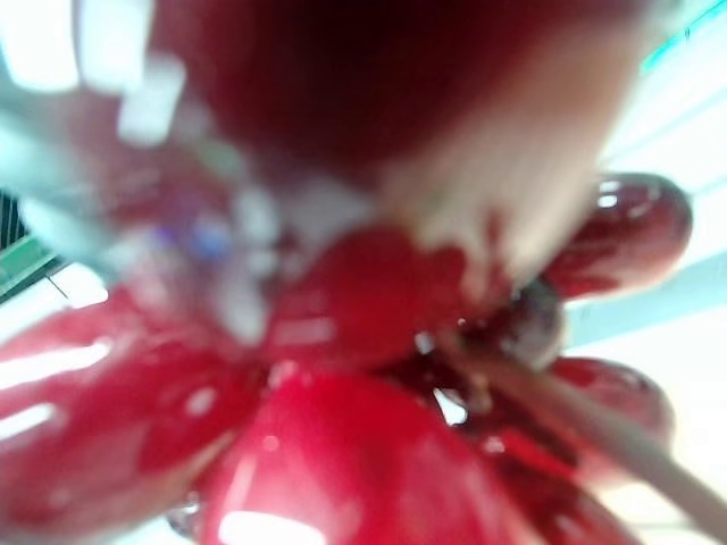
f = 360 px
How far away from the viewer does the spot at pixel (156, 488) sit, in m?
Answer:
about 0.072 meters
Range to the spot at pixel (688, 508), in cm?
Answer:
about 14.4 centimeters
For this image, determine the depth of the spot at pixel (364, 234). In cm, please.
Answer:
about 6.2 centimeters
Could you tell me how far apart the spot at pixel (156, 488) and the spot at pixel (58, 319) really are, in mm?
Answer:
about 39 millimeters
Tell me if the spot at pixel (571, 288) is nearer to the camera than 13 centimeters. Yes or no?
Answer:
yes
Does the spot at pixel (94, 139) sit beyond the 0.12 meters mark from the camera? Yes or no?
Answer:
no
